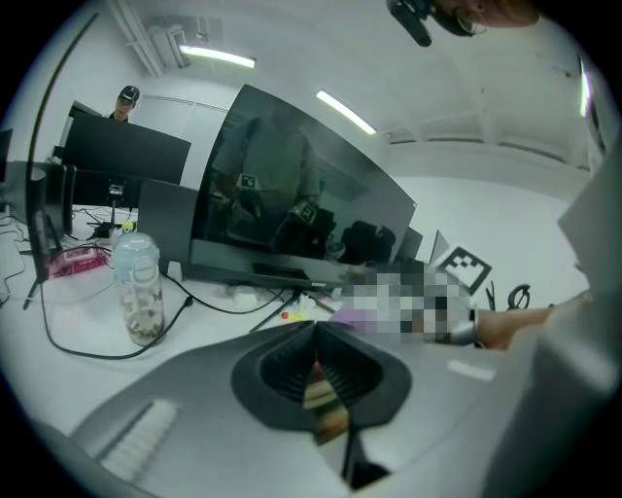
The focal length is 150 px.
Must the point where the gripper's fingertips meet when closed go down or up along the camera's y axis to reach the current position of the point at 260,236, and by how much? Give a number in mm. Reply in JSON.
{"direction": "up", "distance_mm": 77}

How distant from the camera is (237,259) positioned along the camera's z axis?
27.7 cm

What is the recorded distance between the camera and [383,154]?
319.5 centimetres

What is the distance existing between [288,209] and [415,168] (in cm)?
348.0

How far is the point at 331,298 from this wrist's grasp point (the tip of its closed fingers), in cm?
47.4

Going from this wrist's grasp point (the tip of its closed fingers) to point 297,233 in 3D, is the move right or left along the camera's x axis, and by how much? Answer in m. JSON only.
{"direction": "left", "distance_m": 0.044}

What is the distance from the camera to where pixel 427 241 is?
2.167 m

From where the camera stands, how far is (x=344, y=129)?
265.2cm

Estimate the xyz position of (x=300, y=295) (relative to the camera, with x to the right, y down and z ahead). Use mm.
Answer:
(-40, 136, 412)

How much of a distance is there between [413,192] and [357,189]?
298.7 cm

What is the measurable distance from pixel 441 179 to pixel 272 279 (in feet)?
10.744

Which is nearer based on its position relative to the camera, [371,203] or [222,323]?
[222,323]

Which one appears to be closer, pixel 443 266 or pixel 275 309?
pixel 443 266

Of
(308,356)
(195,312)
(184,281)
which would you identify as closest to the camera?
(308,356)

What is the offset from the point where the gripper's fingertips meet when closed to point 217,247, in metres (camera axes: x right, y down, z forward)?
(-0.195, -0.055, 0.142)

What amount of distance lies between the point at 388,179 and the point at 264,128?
34.5cm

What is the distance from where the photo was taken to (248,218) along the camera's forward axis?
10.19 inches

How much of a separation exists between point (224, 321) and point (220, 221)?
8.77 inches

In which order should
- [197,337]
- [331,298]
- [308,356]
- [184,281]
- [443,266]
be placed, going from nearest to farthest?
[308,356] < [443,266] < [197,337] < [184,281] < [331,298]

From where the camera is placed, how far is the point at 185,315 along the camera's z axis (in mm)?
242

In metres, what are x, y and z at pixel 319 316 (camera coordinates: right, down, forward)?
(0.014, 0.212, 0.430)

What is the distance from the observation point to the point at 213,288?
1.206 ft

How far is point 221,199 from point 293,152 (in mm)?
160

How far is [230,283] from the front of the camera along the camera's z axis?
1.321 feet

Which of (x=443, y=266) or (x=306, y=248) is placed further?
(x=306, y=248)

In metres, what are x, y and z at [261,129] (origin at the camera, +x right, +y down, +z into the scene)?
(-0.093, -0.210, 0.210)

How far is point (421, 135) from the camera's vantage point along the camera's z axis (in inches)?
90.00
